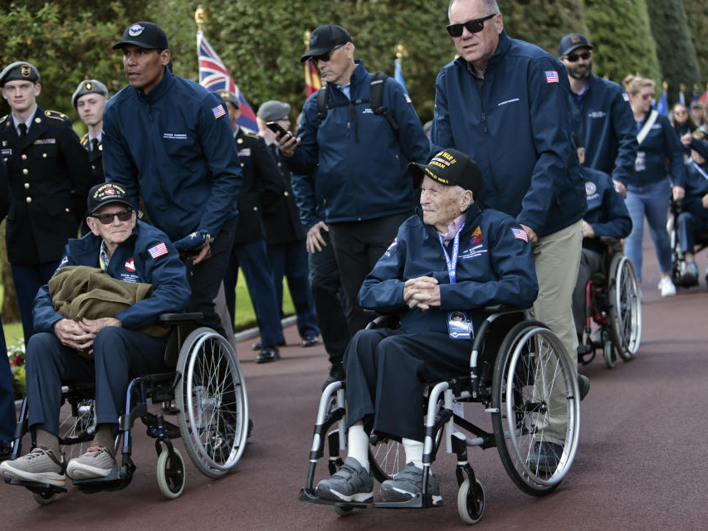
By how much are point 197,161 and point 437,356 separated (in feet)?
11.6

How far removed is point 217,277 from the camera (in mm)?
13567

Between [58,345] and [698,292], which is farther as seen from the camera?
[698,292]

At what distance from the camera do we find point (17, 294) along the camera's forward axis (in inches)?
652

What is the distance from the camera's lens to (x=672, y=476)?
11273 millimetres

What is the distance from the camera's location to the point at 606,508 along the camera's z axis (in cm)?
1031

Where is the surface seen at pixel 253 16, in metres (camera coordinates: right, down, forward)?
(-2.09, -5.18, 49.87)

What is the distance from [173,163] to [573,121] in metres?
4.98

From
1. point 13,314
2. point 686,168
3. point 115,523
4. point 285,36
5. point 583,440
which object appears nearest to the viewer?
point 115,523

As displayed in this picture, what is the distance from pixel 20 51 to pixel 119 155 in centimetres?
1172

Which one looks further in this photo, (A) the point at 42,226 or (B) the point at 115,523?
(A) the point at 42,226

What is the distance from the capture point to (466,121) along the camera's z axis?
12.2m

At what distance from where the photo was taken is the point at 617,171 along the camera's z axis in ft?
66.2

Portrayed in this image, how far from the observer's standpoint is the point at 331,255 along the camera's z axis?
55.2ft

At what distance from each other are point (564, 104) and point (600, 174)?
252 inches

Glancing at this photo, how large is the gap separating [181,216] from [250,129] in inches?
550

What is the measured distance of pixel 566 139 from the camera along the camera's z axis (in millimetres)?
11920

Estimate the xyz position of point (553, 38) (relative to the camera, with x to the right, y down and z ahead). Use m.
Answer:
(5.24, -5.98, 63.18)

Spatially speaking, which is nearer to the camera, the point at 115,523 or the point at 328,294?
the point at 115,523

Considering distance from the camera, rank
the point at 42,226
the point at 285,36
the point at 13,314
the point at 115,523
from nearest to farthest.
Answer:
the point at 115,523 → the point at 42,226 → the point at 13,314 → the point at 285,36

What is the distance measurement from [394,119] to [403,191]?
1.50 ft

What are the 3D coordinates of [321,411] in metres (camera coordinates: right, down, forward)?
(-0.14, 0.62, 10.14)

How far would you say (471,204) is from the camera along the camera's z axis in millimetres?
11159
